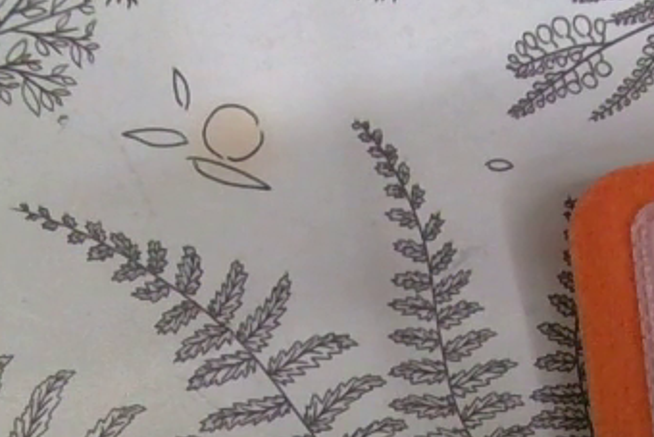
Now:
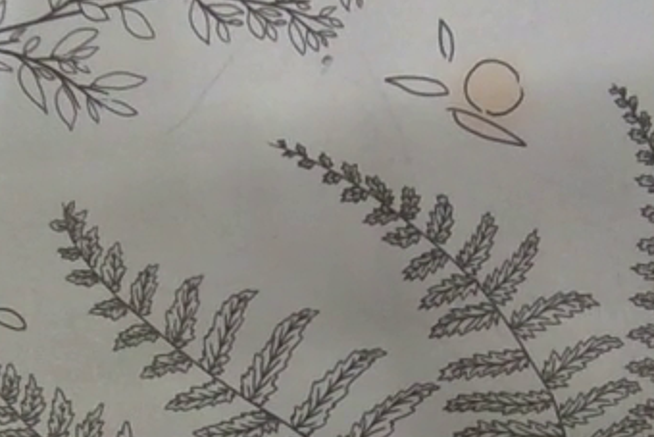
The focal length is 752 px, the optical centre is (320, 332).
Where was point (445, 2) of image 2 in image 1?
[177, 50]
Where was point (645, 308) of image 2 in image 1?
[405, 344]
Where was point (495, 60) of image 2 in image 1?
[232, 105]
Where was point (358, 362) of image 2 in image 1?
[118, 420]
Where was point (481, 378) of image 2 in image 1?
[243, 427]
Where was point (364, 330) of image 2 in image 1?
[121, 387]
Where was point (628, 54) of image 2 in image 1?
[368, 87]
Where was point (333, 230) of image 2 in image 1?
[82, 289]
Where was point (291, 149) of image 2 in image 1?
[34, 212]
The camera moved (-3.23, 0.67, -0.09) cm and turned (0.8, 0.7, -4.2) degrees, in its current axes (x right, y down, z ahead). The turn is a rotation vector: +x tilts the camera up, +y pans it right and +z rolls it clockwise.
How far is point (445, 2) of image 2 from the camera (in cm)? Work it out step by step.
Match in image 1: (177, 50)
Lens distortion: small
With the camera's turn undone = (177, 50) rotated by (-0.8, -0.7, 4.2) degrees = (189, 51)
Disparity in x = 189 − 445 = -256 px
Pixels from centre = 189 − 320 = -131 px
Depth = (focal length × move right − pixels from centre × move ahead) / disparity = (752 × (-3.23) − (-131) × (-0.09)) / (-256) = (-2428.96 − 11.79) / (-256) = -2440.75 / (-256) = 9.5 cm
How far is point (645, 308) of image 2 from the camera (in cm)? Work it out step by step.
Match in image 1: (405, 344)
Lens distortion: small
With the camera's turn undone = (405, 344) rotated by (-0.8, -0.7, 4.2) degrees = (394, 360)
Disparity in x = 394 − 645 = -251 px
Pixels from centre = 394 − 320 = 74 px
Depth = (focal length × move right − pixels from centre × move ahead) / disparity = (752 × (-3.23) − 74 × (-0.09)) / (-251) = (-2428.96 − (-6.66)) / (-251) = -2422.3 / (-251) = 9.7 cm
